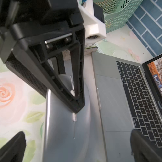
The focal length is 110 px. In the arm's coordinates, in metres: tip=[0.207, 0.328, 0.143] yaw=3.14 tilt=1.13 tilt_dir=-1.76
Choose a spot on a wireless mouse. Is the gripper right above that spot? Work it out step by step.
Wireless mouse: at (66, 131)
Going straight down, the gripper lands at: (68, 137)
Offset right in the picture ≈ -0.002 m
Offset up in the picture ≈ 0.005 m
Picture right, in the arm's axes = (cos(yaw), sin(yaw)) = (cos(3.14), sin(3.14)) = (-1.000, 0.002)
Picture up, in the arm's axes = (-sin(yaw), cos(yaw)) = (-0.002, -1.000)
Move = offset right * picture right + offset up * picture up = -0.002 * (-1.000, 0.002) + 0.005 * (-0.002, -1.000) = (0.002, -0.005) m
New position = tip + move = (0.207, 0.328) + (0.002, -0.005) = (0.209, 0.323) m
Length of the move = sqrt(0.002^2 + (-0.005)^2) = 0.005 m
Lined up (within 0.02 m)? 0.005 < 0.02, so yes
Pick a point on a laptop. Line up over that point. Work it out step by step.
Laptop: at (111, 89)
Going straight down, the gripper lands at: (68, 137)
Offset right in the picture ≈ 0.156 m
Offset up in the picture ≈ 0.129 m
Picture right, in the arm's axes = (cos(yaw), sin(yaw)) = (cos(3.14), sin(3.14)) = (-1.000, 0.002)
Picture up, in the arm's axes = (-sin(yaw), cos(yaw)) = (-0.002, -1.000)
Move = offset right * picture right + offset up * picture up = 0.156 * (-1.000, 0.002) + 0.129 * (-0.002, -1.000) = (-0.156, -0.129) m
New position = tip + move = (0.207, 0.328) + (-0.156, -0.129) = (0.051, 0.199) m
Length of the move = sqrt((-0.156)^2 + (-0.129)^2) = 0.202 m
Lined up to begin with (within 0.02 m)? 0.202 >= 0.02, so no
